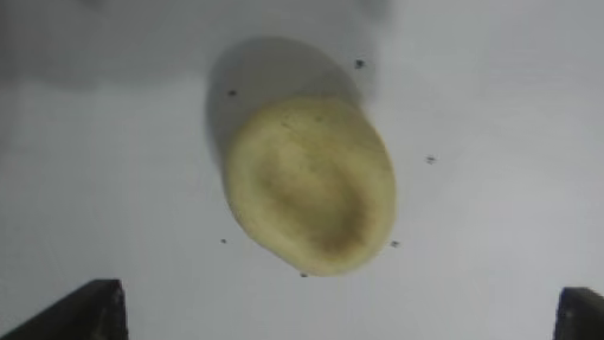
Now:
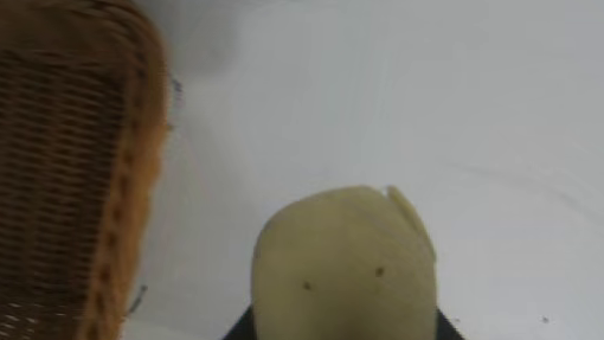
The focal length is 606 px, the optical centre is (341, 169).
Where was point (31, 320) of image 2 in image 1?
out of view
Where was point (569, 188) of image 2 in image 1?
out of view
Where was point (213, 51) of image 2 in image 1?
out of view
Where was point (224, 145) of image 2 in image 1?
out of view
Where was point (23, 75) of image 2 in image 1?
out of view
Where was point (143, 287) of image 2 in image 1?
out of view
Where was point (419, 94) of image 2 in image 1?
out of view
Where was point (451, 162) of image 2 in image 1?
out of view
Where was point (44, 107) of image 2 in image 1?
out of view
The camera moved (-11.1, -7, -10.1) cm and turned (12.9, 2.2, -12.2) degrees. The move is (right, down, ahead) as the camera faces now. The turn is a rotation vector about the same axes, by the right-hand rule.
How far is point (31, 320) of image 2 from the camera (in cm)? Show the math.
Same point in image 1: out of view, so can't triangulate
Estimated depth ≈ 30.2 cm
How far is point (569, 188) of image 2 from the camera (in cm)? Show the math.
Same point in image 1: out of view, so can't triangulate
Estimated depth ≈ 31.4 cm
